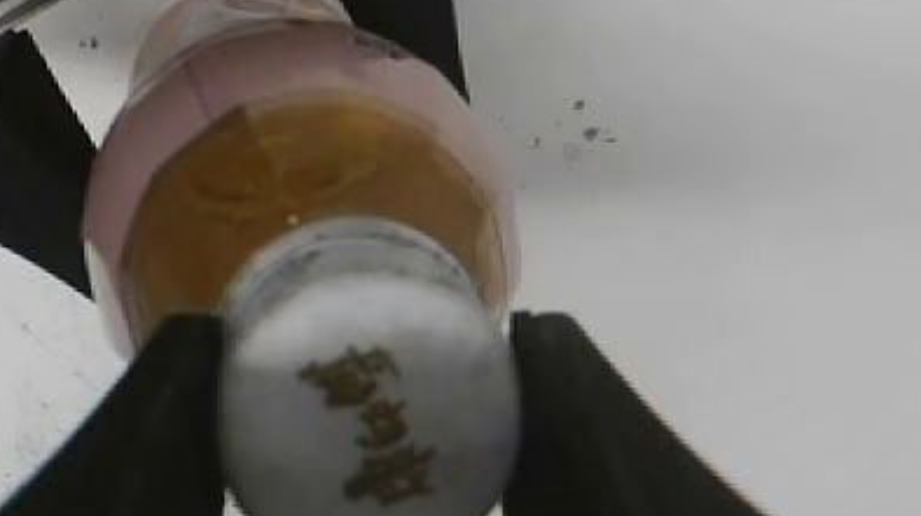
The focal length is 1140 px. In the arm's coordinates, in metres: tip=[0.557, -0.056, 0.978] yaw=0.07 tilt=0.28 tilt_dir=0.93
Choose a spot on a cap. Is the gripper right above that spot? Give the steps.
Cap: pixel (370, 421)
Spot straight below the gripper: (371, 405)
Error right in the picture: about -0.004 m
Error up in the picture: about 0.008 m
Picture right, in the arm's axes = (cos(yaw), sin(yaw)) = (cos(0.07), sin(0.07)) = (0.998, 0.070)
Picture up, in the arm's axes = (-sin(yaw), cos(yaw)) = (-0.070, 0.998)
Move = error right * picture right + error up * picture up = -0.004 * (0.998, 0.070) + 0.008 * (-0.070, 0.998) = (-0.005, 0.008) m
New position = tip + move = (0.557, -0.056) + (-0.005, 0.008) = (0.552, -0.048) m
Length of the move = sqrt((-0.005)^2 + 0.008^2) = 0.009 m
Lined up (within 0.02 m)? 0.009 < 0.02, so yes
